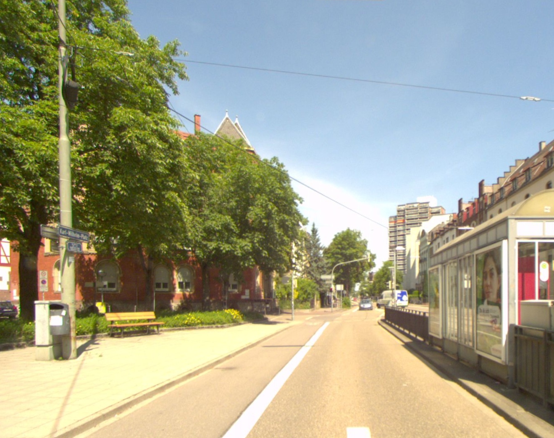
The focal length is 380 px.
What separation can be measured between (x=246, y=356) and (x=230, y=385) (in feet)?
12.8

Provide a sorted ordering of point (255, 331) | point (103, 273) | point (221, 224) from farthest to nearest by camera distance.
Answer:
point (103, 273)
point (221, 224)
point (255, 331)

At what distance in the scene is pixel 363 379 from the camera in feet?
22.7

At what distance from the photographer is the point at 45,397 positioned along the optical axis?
6373mm

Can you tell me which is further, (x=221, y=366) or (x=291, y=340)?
(x=291, y=340)

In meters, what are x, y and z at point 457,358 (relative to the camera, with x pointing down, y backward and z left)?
(2.93, -7.32, -3.87)

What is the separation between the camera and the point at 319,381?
703cm

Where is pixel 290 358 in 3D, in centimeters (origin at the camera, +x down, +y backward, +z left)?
(383, -1020, -37)

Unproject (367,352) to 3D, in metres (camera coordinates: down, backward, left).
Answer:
(3.93, -10.60, -2.70)

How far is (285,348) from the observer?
40.3 ft

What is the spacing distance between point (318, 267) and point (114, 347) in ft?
149

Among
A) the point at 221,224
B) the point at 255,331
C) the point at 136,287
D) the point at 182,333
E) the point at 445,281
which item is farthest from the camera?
the point at 136,287

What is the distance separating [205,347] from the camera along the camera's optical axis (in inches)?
479

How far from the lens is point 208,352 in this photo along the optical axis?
438 inches

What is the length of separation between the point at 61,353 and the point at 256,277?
32398 mm

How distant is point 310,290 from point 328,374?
38291 millimetres

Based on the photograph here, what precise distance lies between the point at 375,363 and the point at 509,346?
14.2ft

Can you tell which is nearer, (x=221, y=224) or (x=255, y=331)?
(x=255, y=331)

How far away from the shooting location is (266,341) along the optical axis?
1446 cm

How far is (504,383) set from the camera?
197 inches

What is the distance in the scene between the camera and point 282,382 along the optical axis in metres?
7.09

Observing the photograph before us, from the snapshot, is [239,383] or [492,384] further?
[239,383]

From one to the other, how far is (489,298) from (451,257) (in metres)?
2.61
